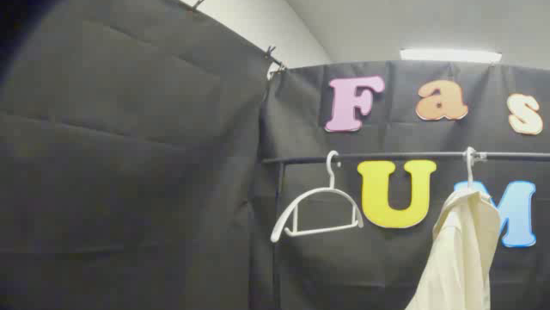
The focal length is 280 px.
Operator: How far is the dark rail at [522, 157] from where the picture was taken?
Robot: About 38.1 cm from the camera.
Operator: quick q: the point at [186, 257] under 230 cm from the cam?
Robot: yes
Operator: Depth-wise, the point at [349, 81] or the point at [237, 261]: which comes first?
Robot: The point at [237, 261] is closer.
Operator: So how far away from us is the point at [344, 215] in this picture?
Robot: Roughly 113.2 cm from the viewpoint.
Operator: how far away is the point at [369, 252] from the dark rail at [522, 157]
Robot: About 79.1 cm apart.
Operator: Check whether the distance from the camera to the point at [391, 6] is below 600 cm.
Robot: yes
